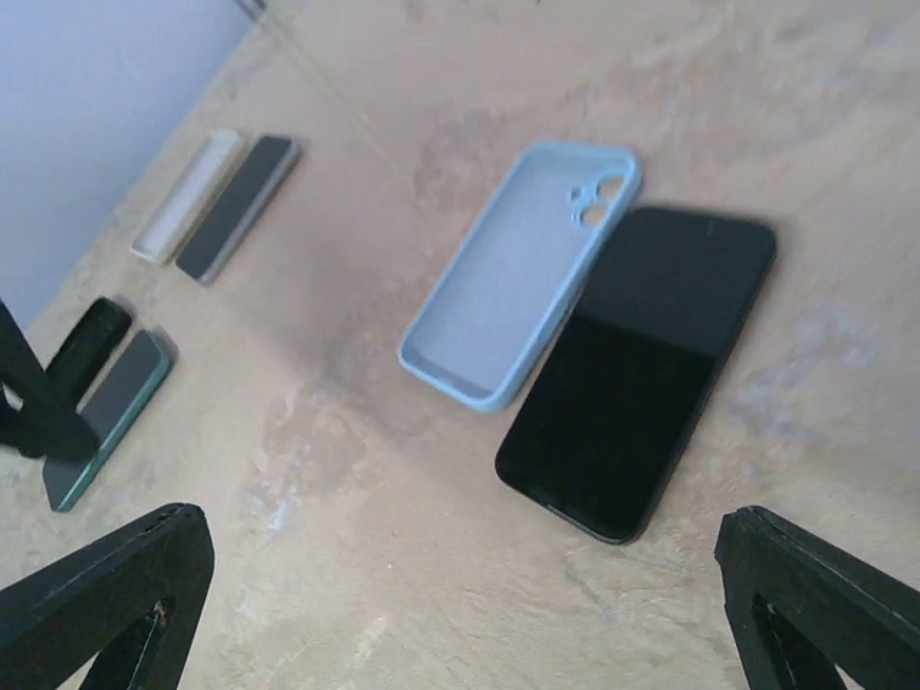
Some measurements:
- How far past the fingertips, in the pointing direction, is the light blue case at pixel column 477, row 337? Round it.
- Something like 0.19 m.
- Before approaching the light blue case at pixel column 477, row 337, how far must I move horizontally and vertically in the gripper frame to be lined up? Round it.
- The gripper should go 0.01 m to the right and 0.05 m down.
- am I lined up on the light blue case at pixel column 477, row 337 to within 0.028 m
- Nope
